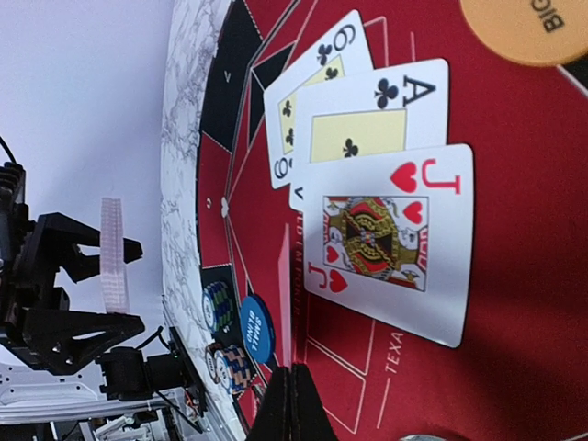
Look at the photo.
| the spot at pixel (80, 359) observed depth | 17.1 centimeters |
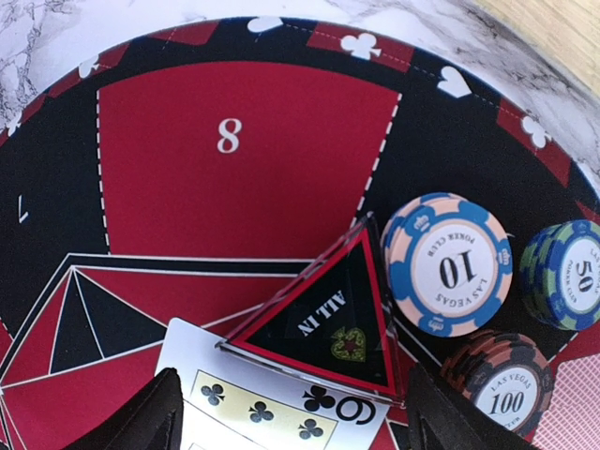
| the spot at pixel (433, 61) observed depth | 11.5 centimeters |
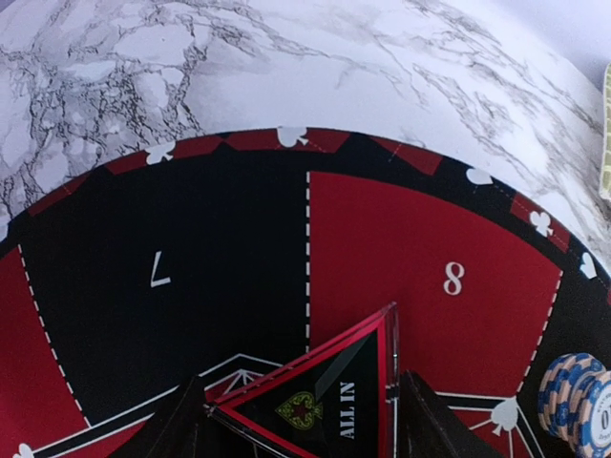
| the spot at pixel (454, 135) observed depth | 15.3 centimeters |
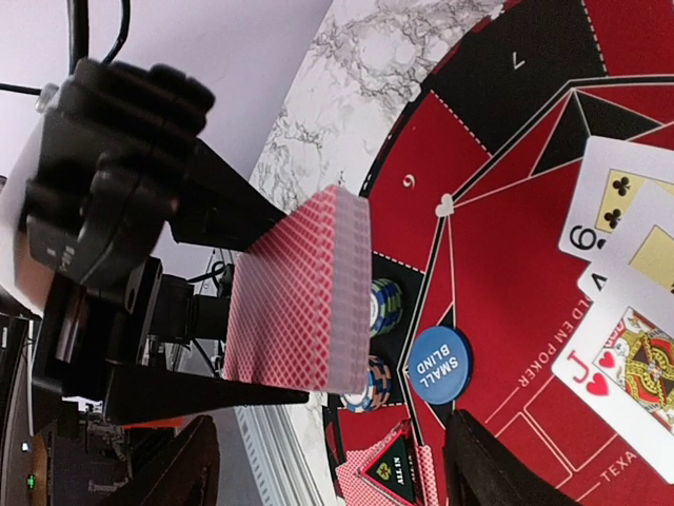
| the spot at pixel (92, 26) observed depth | 37.7 centimeters |
